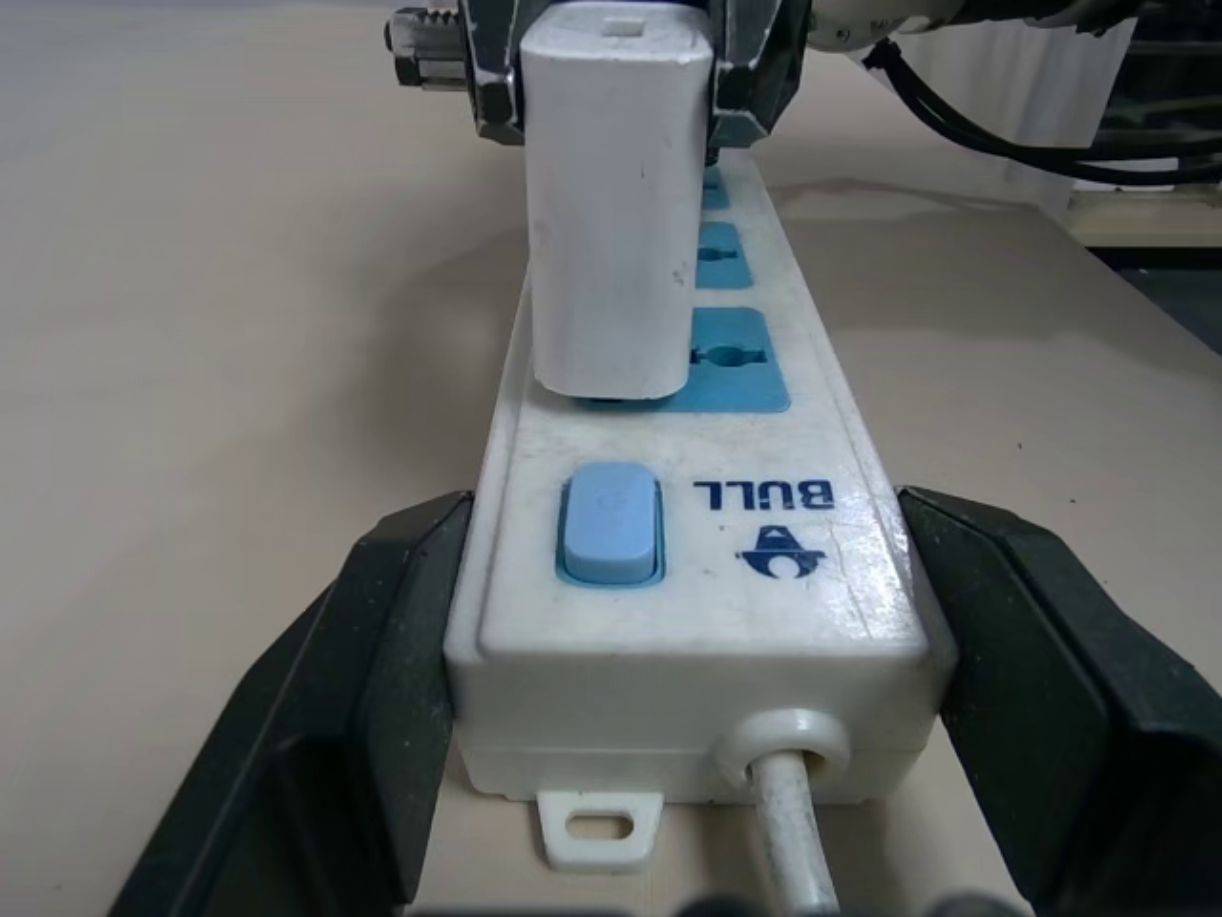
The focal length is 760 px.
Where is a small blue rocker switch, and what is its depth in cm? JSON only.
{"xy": [611, 524], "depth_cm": 9.0}
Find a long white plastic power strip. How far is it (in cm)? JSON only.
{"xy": [699, 554], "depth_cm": 9.1}
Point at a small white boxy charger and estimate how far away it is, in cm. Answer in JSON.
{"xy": [611, 213], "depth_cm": 8.9}
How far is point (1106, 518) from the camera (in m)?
0.140
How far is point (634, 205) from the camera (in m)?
0.088
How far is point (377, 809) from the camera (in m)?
0.065
